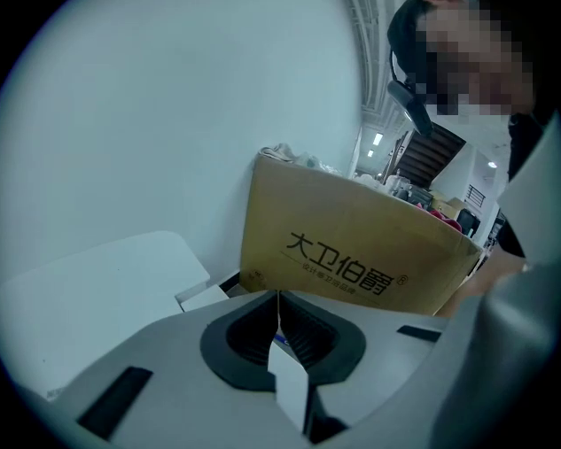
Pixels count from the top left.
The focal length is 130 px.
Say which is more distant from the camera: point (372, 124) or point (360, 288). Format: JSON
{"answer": "point (372, 124)"}
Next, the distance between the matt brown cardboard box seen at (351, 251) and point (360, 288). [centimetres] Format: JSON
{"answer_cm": 12.3}
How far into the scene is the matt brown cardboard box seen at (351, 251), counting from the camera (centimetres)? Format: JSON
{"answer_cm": 32.9}
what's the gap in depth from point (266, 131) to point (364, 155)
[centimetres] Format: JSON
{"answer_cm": 380.1}
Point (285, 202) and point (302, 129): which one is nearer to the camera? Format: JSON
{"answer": "point (285, 202)"}
